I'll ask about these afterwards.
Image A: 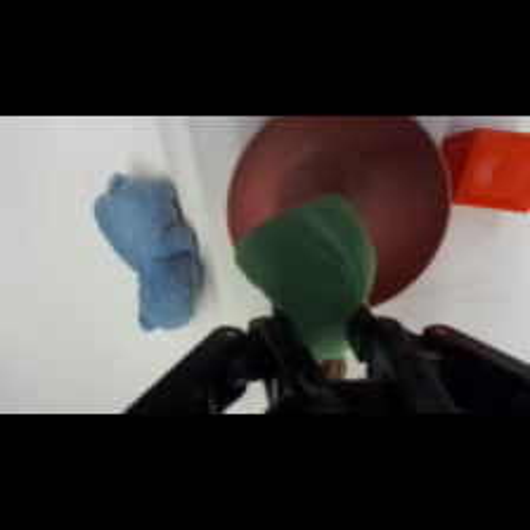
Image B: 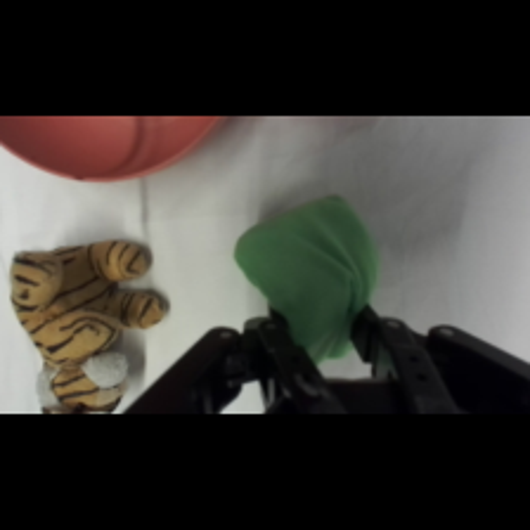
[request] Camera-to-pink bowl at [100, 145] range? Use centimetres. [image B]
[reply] 18.6
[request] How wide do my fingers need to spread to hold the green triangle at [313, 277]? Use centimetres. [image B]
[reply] 6.1
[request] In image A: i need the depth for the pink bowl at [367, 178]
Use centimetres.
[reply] 27.1
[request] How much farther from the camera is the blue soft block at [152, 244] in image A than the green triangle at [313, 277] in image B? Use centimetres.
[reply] 13.3
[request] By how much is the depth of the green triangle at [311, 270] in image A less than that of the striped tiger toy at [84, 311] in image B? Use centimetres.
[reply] 4.1
